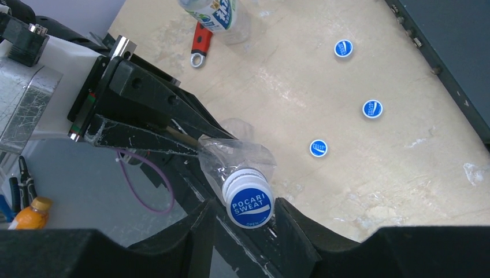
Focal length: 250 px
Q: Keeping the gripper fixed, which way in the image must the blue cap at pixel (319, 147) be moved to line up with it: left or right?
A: Left.
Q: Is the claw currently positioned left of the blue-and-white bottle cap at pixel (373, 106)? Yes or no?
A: Yes.
